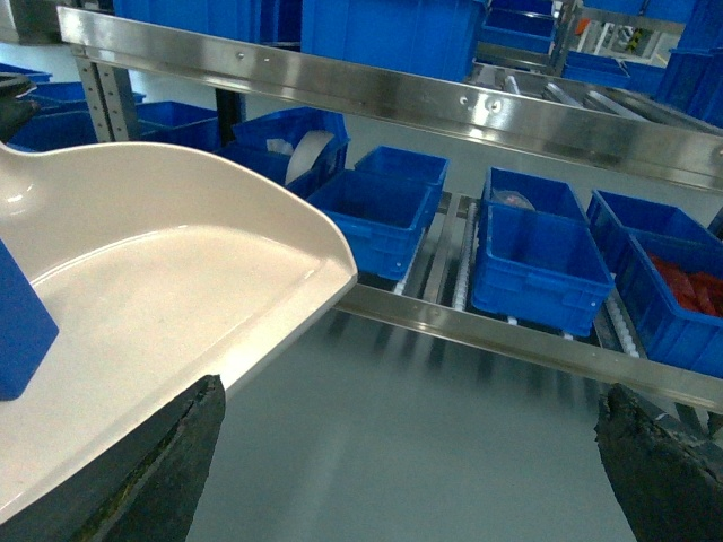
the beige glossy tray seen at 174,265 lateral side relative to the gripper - left
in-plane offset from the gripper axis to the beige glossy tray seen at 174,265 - 0.137 m left / 0.064 m down
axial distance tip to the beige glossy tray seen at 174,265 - 0.170 m
